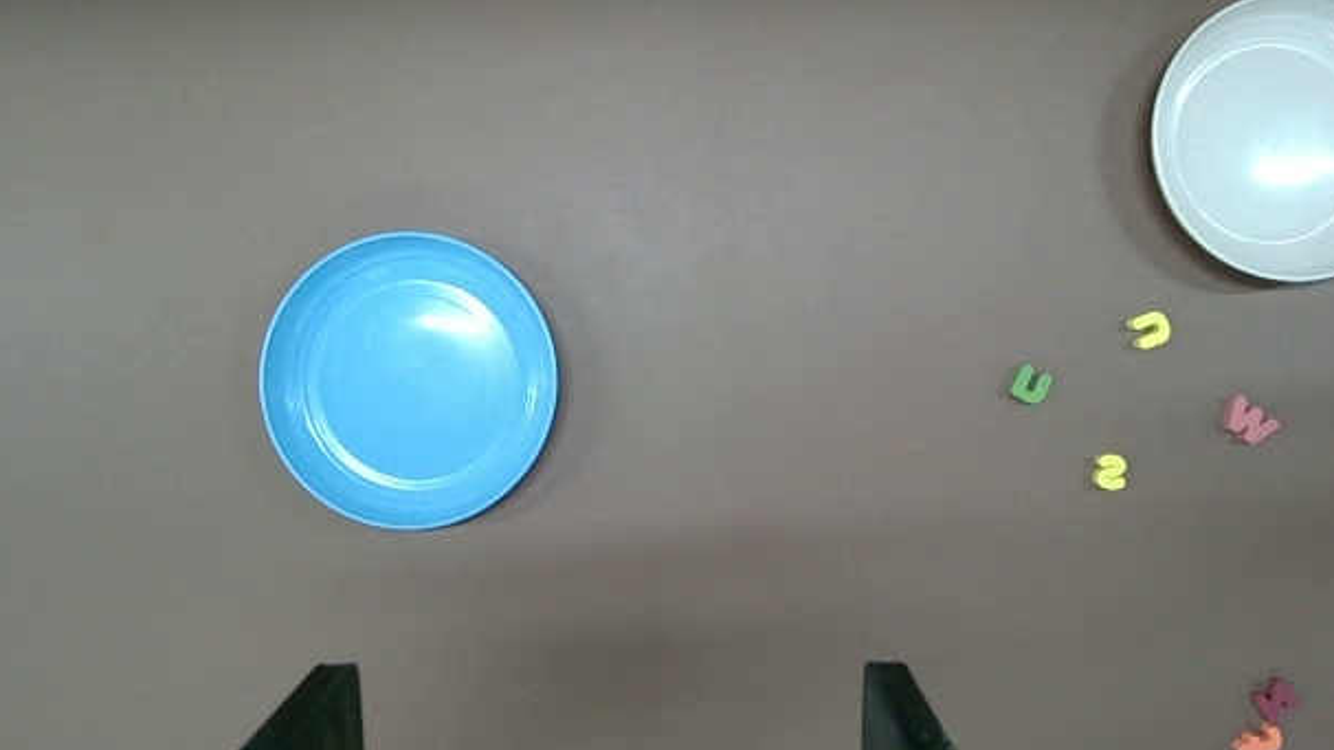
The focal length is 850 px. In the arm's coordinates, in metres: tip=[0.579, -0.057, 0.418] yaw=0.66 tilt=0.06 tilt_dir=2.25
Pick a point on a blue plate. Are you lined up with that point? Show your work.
Blue plate: pixel (409, 379)
Spot straight below the gripper: (656, 433)
Gap right in the picture ≈ -0.166 m
Gap up in the picture ≈ 0.040 m
Picture right, in the arm's axes = (cos(yaw), sin(yaw)) = (cos(0.66), sin(0.66)) = (0.790, 0.613)
Picture up, in the arm's axes = (-sin(yaw), cos(yaw)) = (-0.613, 0.790)
Move = gap right × picture right + gap up × picture up = -0.166 × (0.790, 0.613) + 0.040 × (-0.613, 0.790) = (-0.156, -0.070) m
New position = tip + move = (0.579, -0.057) + (-0.156, -0.070) = (0.423, -0.127) m
Distance to move = √((-0.156)² + (-0.070)²) = 0.171 m
Lined up (within 0.02 m)? 0.171 ≥ 0.02, so no
